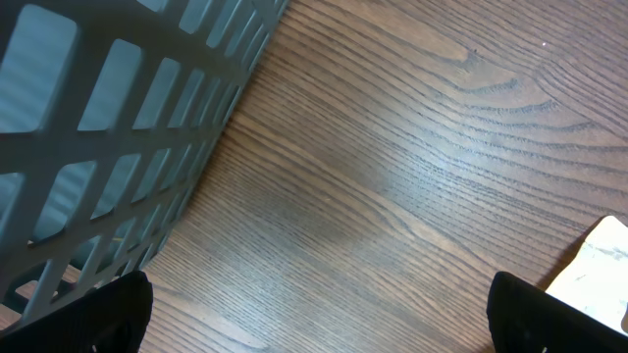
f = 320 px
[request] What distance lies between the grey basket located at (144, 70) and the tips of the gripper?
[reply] It's 84 millimetres.
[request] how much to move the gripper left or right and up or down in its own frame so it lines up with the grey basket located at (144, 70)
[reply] You'd move 51 millimetres to the left and 59 millimetres up.
